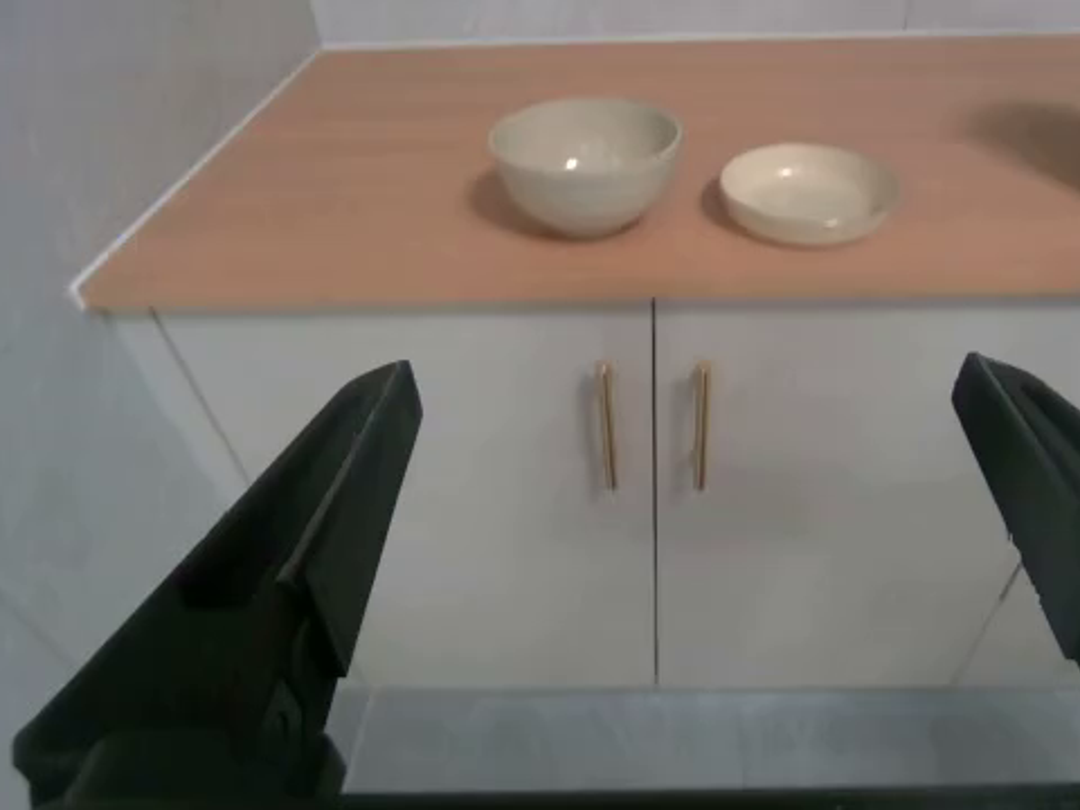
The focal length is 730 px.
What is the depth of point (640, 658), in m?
0.945
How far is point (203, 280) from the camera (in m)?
0.517
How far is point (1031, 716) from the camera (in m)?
1.043
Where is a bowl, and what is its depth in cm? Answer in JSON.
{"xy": [586, 149], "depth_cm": 60.1}
